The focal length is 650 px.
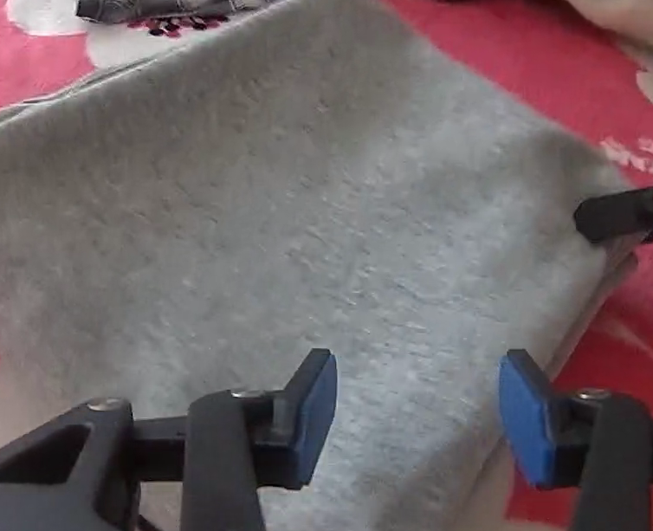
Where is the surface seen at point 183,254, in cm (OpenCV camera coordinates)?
(-5.4, -0.4, 23.6)

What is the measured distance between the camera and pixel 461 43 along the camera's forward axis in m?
0.465

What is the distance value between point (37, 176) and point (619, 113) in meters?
0.403

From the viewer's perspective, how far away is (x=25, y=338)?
205 millimetres

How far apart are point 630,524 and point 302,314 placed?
176 millimetres

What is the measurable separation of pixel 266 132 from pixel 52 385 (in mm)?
134

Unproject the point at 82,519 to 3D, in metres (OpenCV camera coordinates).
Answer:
(-0.029, 0.030, 0.067)

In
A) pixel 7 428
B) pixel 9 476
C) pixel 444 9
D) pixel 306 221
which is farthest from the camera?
pixel 444 9

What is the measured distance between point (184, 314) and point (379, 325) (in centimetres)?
7.0

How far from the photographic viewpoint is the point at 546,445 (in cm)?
9.3

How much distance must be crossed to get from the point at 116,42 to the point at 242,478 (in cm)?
37.0

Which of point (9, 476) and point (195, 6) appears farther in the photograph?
point (195, 6)

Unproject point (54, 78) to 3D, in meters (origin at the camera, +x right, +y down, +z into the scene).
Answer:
(-0.166, -0.107, 0.350)

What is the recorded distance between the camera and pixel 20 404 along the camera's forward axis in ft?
0.708

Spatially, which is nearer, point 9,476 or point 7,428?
point 9,476

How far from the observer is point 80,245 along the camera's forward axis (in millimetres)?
224

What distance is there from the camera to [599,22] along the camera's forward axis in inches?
20.42

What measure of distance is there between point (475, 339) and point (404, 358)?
0.028m

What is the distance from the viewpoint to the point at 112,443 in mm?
86

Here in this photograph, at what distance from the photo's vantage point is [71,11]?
406mm

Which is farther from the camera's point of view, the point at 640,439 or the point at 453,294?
the point at 453,294

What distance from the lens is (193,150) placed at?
253 millimetres

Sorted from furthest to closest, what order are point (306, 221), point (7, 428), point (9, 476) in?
point (306, 221), point (7, 428), point (9, 476)
